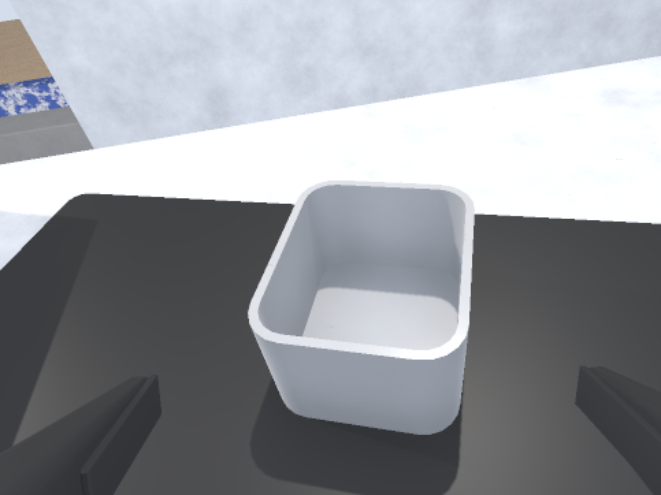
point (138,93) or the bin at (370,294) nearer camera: the bin at (370,294)
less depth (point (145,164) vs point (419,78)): point (145,164)
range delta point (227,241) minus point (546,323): 8.9 cm
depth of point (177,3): 60.9 cm
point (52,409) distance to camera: 27.0 cm
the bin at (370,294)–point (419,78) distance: 51.5 cm
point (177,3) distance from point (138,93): 14.1 cm
